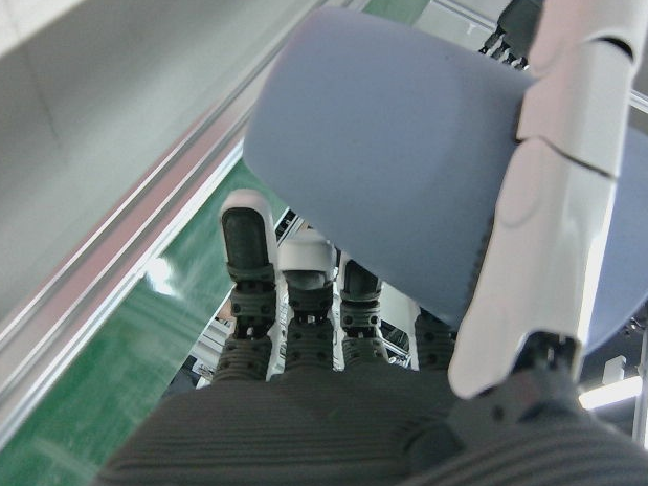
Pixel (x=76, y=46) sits 44.3cm from the camera.
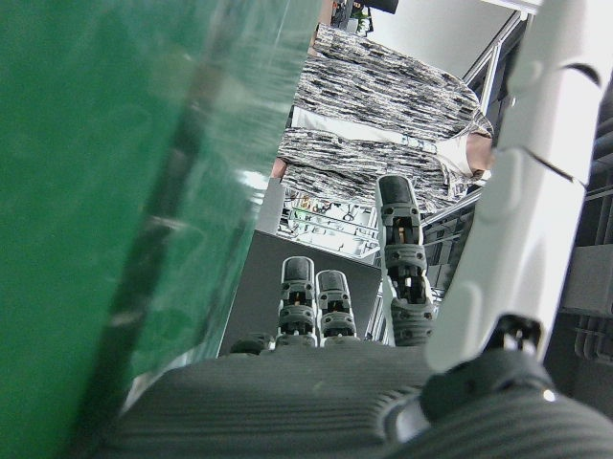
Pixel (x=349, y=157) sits 133.5cm from the camera.
